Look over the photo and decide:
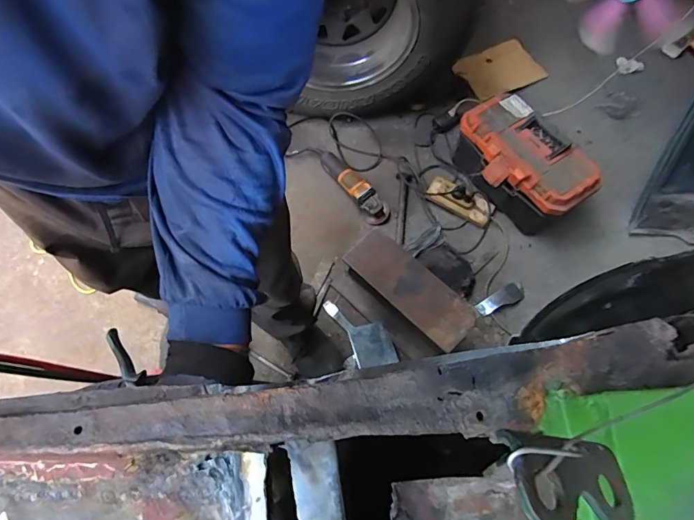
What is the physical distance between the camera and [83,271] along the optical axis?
73.3 cm

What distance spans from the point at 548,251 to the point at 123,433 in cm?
137.4

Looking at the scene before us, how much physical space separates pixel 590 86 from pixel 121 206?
1.640m

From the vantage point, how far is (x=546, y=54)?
1718 millimetres

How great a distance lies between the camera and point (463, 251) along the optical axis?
140.5 cm

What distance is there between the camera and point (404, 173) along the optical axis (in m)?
1.433

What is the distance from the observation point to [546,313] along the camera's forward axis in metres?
0.573

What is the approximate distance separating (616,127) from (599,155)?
3.97 inches

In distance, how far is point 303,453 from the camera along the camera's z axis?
0.318 metres

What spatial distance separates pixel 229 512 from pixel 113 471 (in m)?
0.082

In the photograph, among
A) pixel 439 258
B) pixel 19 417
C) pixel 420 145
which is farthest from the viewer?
pixel 420 145

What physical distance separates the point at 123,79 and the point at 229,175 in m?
0.103

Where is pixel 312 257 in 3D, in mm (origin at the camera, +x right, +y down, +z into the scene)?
(-109, -8, 1344)

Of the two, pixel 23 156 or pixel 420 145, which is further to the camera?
pixel 420 145

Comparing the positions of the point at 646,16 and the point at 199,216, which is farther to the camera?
the point at 646,16

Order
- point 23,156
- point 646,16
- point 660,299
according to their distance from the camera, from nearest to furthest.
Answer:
point 23,156, point 660,299, point 646,16

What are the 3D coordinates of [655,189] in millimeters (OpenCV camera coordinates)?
(866, -200, 1394)

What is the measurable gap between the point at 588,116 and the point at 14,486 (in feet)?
5.972

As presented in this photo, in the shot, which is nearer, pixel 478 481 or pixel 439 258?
pixel 478 481

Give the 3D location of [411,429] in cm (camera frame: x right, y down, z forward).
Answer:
(3.6, 9.9, 26.7)

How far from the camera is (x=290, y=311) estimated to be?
1019mm

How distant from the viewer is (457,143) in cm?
150.4

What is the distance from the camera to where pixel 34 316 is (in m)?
1.224
